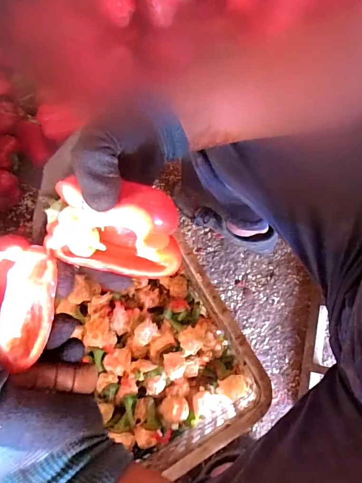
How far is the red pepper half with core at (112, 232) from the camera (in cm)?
28.1
